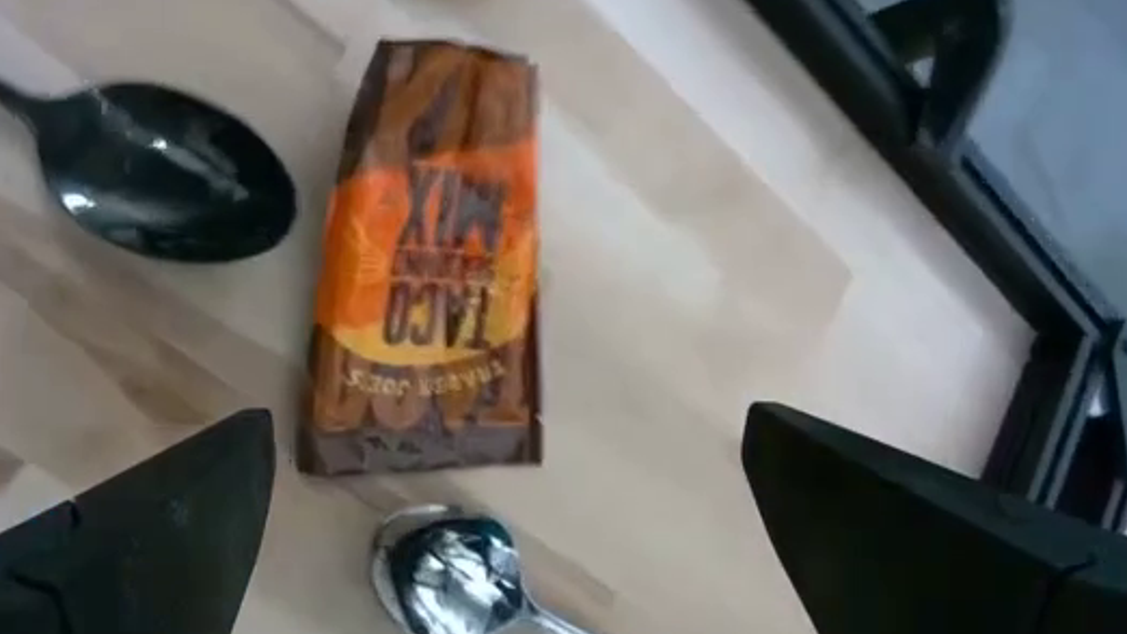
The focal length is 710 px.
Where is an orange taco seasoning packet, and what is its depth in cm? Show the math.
Location: (424, 395)
Edges: (418, 42), (418, 469)
Size in the image = 469 - 42 = 427 px
Actual size ≈ 12.2 cm
Distance = focal length · actual size / size in the image = 710 · 12.2 / 427 = 20.3 cm
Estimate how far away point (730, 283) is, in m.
0.266
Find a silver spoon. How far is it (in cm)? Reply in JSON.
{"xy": [447, 568], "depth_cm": 20.5}
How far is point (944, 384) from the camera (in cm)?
31.0
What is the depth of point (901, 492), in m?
0.081
